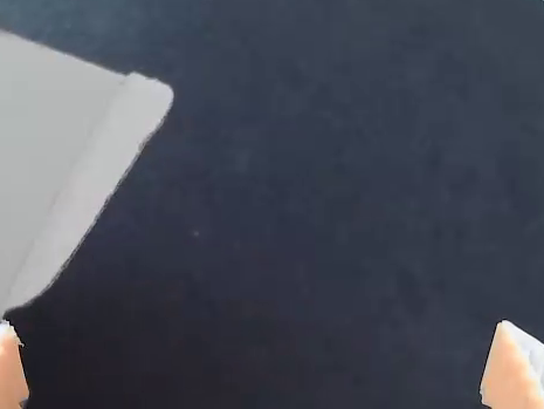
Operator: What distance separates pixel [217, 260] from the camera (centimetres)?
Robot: 39.5 centimetres
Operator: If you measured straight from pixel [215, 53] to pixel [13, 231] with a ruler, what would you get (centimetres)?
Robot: 28.8 centimetres
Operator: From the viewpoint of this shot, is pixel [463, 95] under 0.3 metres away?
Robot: no
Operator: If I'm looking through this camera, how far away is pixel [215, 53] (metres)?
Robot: 0.503 metres
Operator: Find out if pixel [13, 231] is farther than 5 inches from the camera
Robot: yes
